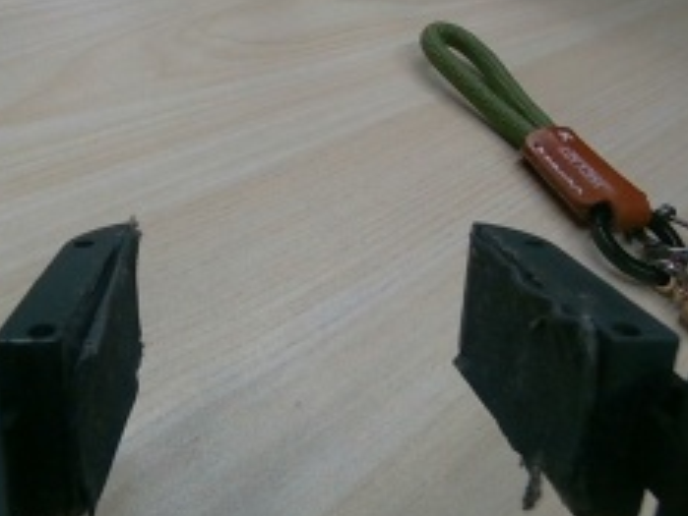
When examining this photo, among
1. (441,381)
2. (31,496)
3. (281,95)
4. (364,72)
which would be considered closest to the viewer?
(31,496)

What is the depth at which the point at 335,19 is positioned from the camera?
253mm

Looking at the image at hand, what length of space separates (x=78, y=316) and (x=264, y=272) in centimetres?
8.7

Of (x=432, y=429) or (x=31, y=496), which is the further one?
(x=432, y=429)

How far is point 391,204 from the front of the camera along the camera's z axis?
0.607 ft

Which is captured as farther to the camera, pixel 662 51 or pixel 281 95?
pixel 662 51

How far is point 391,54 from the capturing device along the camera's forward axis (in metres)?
0.244

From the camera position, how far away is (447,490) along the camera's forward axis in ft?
0.431

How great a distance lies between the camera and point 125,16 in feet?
0.714

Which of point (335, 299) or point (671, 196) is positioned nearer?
point (335, 299)

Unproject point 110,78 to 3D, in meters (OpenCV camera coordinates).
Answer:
(-0.073, -0.057, 0.191)

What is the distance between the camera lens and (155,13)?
0.223 metres

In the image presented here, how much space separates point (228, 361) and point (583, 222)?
11.9 cm

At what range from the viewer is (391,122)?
0.213 m

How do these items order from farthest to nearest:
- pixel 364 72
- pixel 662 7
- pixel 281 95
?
1. pixel 662 7
2. pixel 364 72
3. pixel 281 95

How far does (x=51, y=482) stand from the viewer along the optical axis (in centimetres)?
6.6

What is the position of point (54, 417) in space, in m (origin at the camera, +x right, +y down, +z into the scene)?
(-0.030, 0.017, 0.064)

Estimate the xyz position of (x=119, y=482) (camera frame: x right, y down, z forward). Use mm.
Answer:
(-41, 41, 113)

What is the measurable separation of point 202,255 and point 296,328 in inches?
1.17

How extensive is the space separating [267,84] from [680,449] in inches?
6.72

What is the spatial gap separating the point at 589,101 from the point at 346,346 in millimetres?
165

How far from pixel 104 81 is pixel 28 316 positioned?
0.469 feet

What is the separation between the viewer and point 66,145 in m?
0.166
